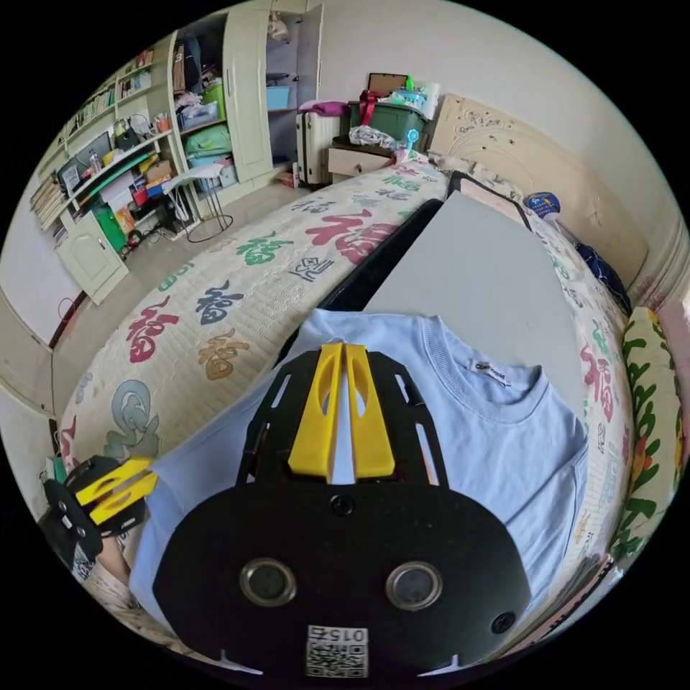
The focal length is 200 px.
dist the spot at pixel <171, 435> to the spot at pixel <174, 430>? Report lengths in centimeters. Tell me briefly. Just about 0.9 cm.
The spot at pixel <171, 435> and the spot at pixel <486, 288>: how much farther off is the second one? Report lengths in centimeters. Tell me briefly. About 15.5 cm further away.
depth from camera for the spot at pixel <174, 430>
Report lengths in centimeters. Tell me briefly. 20.3 cm from the camera.
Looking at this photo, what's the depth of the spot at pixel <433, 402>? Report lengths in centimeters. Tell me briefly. That's 22.6 cm.
